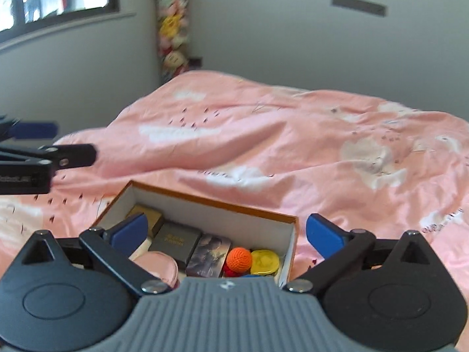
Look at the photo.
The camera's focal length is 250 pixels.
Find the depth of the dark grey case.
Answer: 40.3 cm
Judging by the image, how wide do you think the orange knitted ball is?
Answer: 4.2 cm
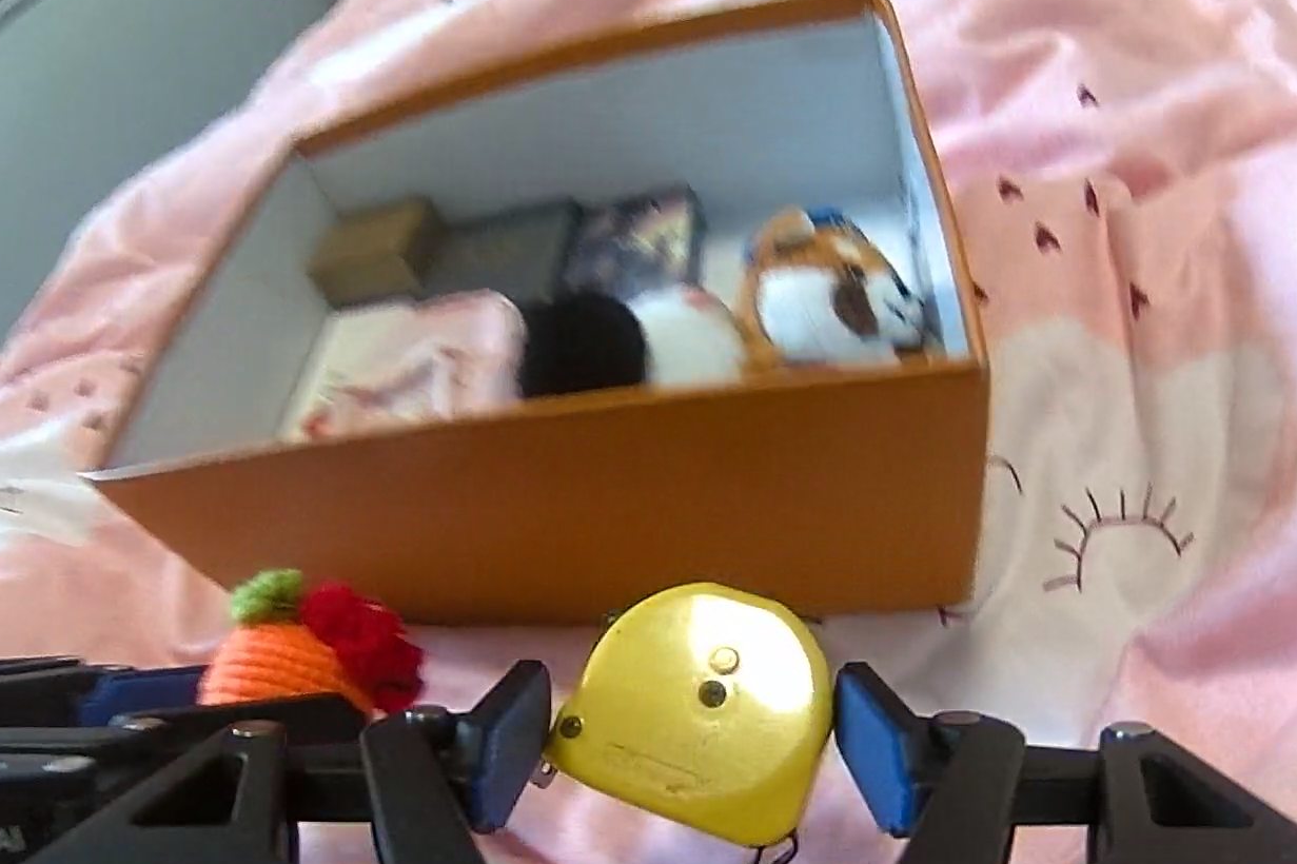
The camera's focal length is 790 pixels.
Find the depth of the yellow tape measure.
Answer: 13.7 cm
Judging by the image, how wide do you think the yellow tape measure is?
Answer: 4.7 cm
